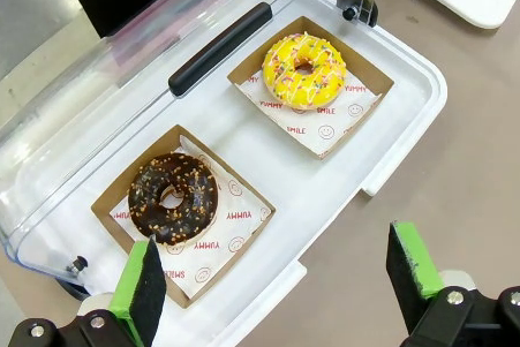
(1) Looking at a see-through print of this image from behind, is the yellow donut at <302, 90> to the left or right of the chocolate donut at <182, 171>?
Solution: left
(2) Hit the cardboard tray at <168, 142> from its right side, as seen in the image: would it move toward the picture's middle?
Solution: no
